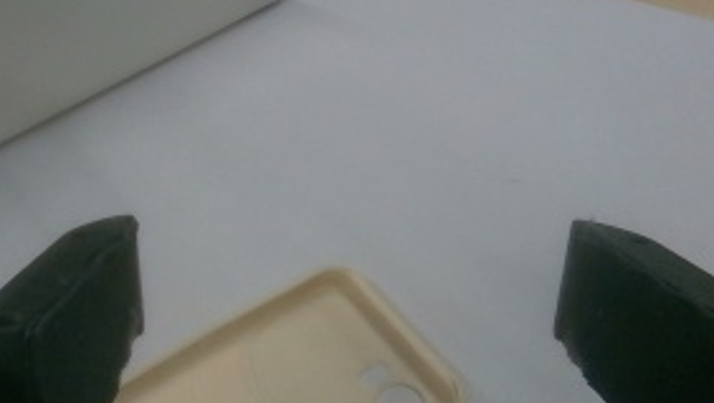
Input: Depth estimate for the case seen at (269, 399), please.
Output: 7.7 inches
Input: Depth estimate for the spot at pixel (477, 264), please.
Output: 9.2 inches
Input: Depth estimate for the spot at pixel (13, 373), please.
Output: 2.3 inches
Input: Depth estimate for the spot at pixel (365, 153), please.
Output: 11.3 inches
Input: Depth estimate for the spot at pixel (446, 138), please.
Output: 11.4 inches
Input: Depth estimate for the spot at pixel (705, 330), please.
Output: 2.8 inches
